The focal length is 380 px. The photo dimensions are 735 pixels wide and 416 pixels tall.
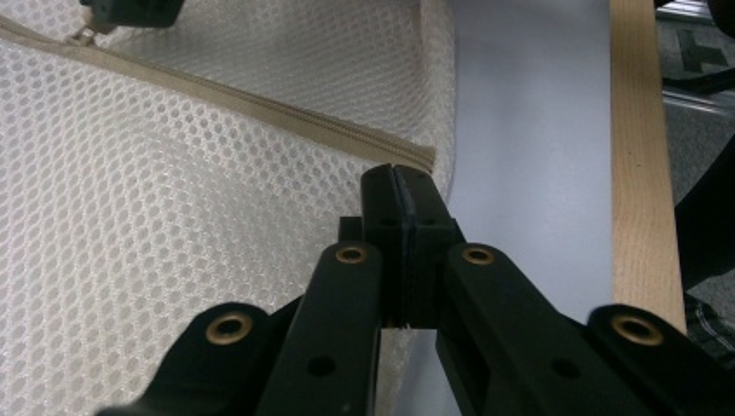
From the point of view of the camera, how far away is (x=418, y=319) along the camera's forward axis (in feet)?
0.26

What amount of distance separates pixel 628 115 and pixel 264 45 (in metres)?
0.15

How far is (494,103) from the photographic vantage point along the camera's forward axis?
13.6 centimetres

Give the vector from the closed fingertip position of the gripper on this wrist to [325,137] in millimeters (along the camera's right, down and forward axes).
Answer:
(-23, -23, 4)

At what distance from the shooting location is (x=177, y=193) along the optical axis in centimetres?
10.7

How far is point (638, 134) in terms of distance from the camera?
0.15 m

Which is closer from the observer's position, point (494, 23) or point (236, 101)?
point (236, 101)

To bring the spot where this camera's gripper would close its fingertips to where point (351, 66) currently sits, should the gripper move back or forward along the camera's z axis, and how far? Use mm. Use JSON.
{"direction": "forward", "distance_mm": 24}

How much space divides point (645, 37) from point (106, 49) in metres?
0.23

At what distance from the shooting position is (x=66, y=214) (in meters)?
0.10

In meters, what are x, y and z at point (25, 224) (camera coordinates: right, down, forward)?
(-0.093, 0.004, 0.102)

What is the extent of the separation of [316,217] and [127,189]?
0.06m

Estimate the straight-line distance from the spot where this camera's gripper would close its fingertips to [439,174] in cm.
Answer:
1.7

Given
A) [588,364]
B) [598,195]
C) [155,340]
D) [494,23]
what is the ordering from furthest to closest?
[494,23] → [598,195] → [155,340] → [588,364]

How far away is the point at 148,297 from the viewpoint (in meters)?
0.09

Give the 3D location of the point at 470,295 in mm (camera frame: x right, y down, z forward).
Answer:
(17, 15, 63)

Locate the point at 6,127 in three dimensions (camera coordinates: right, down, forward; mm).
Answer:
(-110, -25, 114)

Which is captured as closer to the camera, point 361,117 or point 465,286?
point 465,286

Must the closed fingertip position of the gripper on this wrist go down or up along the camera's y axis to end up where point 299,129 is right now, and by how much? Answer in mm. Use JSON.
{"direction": "up", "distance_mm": 26}

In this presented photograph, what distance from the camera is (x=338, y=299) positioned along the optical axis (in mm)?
61

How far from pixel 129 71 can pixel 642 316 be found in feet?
0.50

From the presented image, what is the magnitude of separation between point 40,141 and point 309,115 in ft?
0.27

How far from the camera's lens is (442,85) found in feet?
0.43

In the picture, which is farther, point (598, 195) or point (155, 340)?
point (598, 195)

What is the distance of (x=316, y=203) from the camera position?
0.326 ft

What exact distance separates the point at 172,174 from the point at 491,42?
0.13m

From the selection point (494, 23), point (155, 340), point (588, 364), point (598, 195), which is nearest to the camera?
point (588, 364)
